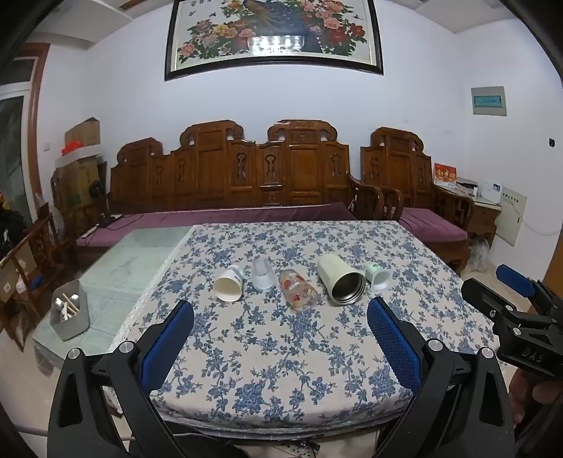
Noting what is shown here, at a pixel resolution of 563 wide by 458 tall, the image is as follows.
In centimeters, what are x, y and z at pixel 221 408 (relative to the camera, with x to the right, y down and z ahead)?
(-9.6, 27.2, 26.0)

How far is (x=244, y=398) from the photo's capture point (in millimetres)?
283

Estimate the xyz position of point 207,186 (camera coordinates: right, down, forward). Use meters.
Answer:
(-0.575, -0.407, 1.576)

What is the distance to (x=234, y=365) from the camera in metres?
0.344

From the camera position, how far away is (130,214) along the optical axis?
160.8cm

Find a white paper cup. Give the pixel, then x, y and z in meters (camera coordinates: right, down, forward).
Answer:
[229,284], at (-0.121, 0.106, 0.495)

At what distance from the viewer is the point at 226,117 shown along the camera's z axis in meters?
1.455

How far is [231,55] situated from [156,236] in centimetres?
149.4

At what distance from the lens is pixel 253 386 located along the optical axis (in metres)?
0.305

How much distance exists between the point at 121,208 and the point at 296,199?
1590 mm

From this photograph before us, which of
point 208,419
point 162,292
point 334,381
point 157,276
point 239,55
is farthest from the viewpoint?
point 239,55

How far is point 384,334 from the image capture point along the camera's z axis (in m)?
0.093

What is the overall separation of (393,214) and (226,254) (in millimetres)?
925

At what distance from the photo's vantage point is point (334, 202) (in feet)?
5.262

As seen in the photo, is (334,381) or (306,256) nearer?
(334,381)

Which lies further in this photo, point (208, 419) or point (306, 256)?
point (306, 256)

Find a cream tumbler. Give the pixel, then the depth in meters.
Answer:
[339,278], 0.454 meters

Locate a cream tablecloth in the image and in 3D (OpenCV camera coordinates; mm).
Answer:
[281, 359], at (1, 222, 358)

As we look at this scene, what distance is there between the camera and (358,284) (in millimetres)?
496

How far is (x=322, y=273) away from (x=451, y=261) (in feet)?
4.033
